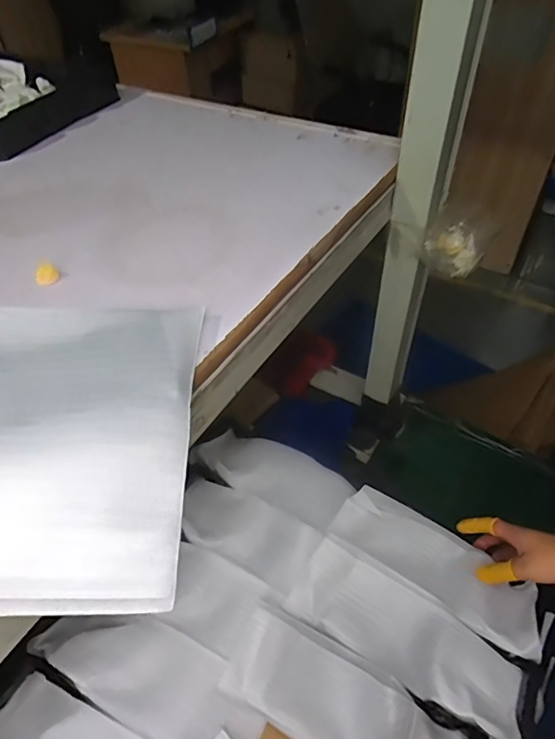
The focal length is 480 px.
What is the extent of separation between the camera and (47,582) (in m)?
0.222

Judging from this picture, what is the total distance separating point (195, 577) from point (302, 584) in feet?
0.402

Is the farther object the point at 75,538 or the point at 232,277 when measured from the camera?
the point at 232,277

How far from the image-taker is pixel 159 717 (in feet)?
1.554

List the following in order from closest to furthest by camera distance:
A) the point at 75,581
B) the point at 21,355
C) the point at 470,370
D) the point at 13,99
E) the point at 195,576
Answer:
the point at 75,581 → the point at 21,355 → the point at 195,576 → the point at 13,99 → the point at 470,370

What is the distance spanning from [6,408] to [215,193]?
0.283m

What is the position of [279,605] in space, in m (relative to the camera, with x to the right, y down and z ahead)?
(0.003, 0.264, 0.536)

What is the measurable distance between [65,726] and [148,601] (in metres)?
0.366

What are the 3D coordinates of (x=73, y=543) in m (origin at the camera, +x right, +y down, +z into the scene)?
(-0.098, 0.084, 0.231)

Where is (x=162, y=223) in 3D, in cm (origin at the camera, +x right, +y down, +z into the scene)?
(-10.3, -13.0, 42.7)

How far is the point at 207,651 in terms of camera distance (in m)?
0.505

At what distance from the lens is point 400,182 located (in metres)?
0.476

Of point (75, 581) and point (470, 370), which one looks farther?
point (470, 370)

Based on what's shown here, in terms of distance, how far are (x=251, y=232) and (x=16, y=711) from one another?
518mm

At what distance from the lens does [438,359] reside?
1470 mm

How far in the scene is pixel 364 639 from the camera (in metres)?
0.514

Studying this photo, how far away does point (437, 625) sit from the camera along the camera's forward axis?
0.510m

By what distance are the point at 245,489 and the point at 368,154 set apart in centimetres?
41.6

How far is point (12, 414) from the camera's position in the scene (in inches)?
10.75

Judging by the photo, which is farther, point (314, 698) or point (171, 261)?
point (314, 698)

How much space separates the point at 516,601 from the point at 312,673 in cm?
23.6

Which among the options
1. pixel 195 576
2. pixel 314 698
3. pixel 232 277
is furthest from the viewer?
pixel 195 576

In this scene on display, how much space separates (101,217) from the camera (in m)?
0.440
